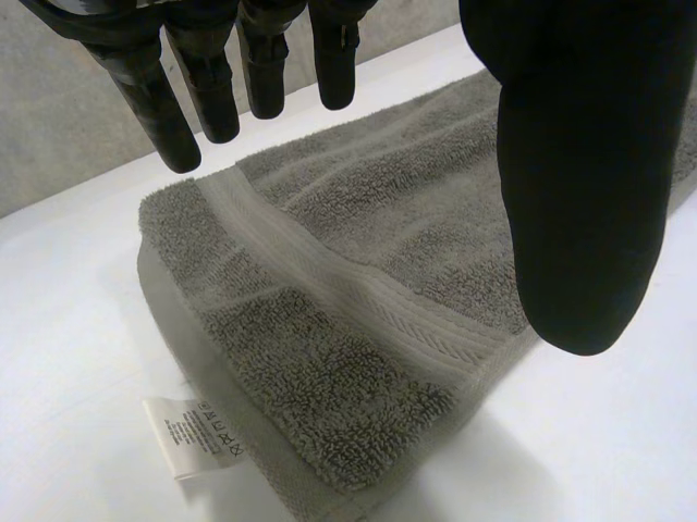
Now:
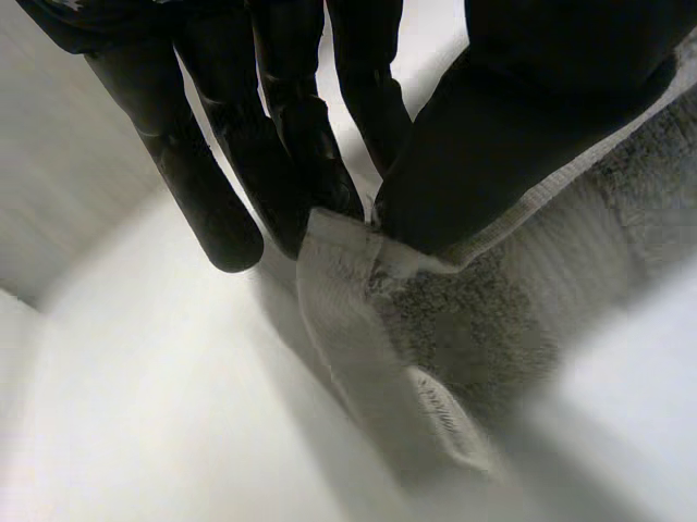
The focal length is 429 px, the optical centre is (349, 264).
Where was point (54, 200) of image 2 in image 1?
[20, 131]
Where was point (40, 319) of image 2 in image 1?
out of view
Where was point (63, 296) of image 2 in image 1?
[1, 220]
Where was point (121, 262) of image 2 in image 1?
[65, 202]
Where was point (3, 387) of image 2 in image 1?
out of view
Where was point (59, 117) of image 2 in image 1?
[47, 59]
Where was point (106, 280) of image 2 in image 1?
[45, 214]
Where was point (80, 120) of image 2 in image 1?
[66, 67]
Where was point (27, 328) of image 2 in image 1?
out of view
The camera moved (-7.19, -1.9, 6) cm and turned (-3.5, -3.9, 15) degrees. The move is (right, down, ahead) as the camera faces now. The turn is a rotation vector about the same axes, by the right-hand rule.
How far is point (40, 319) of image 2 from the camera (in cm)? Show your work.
In image 1: out of view, so can't triangulate
Estimated depth ≈ 57.2 cm
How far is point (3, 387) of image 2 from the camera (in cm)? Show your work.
In image 1: out of view, so can't triangulate
Estimated depth ≈ 42.3 cm
